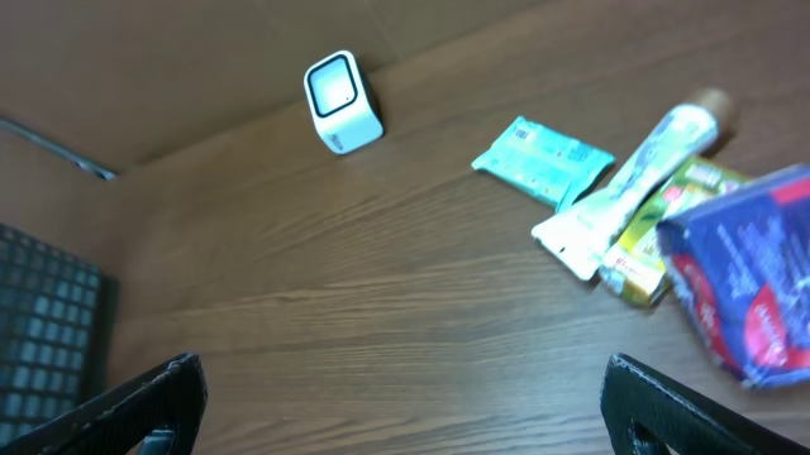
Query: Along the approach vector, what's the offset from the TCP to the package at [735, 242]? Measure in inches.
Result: 7.4
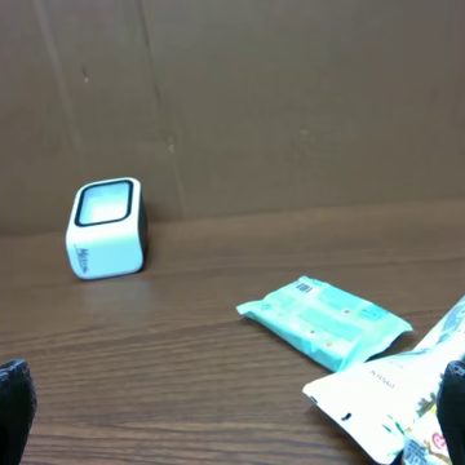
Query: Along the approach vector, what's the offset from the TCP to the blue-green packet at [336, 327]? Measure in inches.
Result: 8.5
